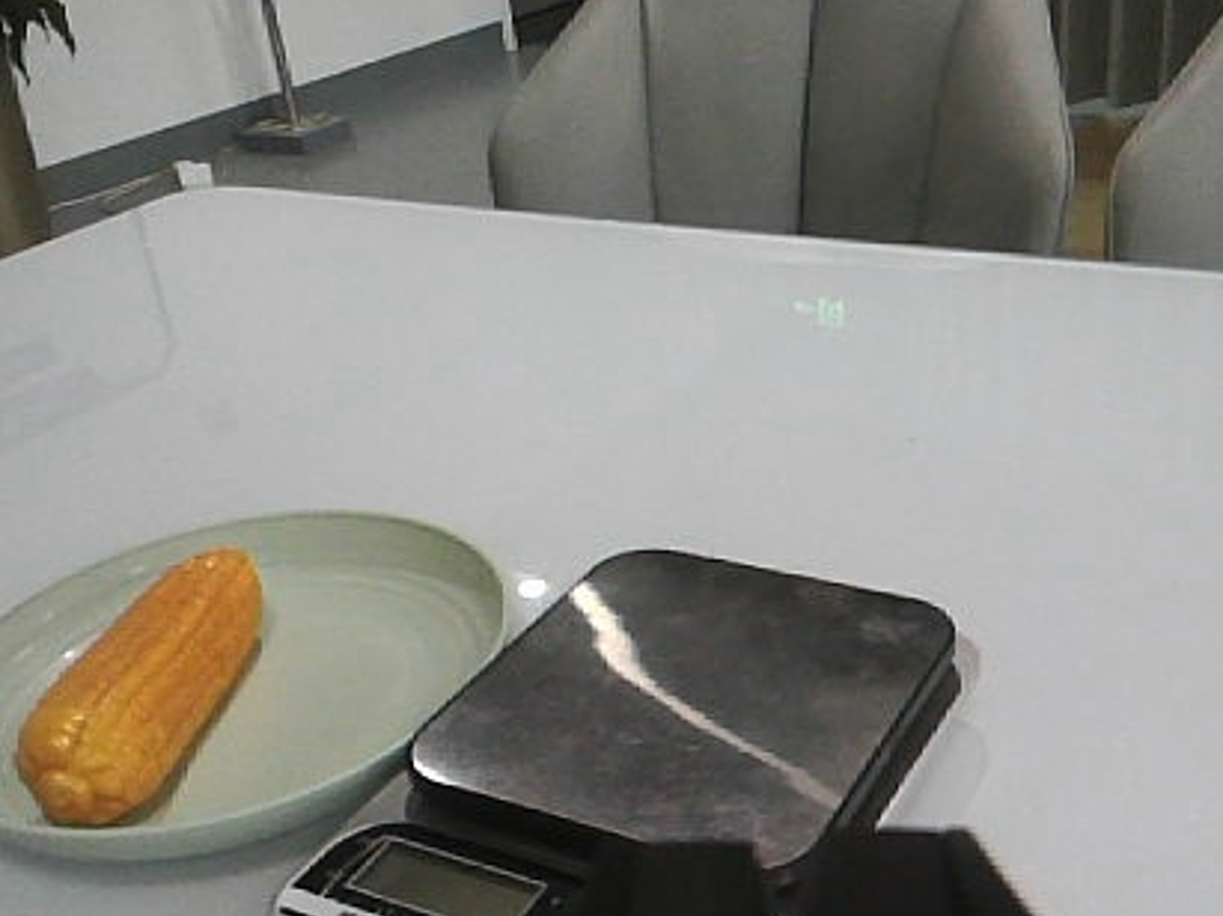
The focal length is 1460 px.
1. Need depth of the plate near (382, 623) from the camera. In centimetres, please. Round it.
56 cm
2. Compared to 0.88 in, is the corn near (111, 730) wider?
yes
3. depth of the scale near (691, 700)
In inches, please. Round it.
18 in
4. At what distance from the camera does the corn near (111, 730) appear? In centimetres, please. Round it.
45 cm
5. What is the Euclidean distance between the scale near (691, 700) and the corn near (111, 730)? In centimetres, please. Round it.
18 cm
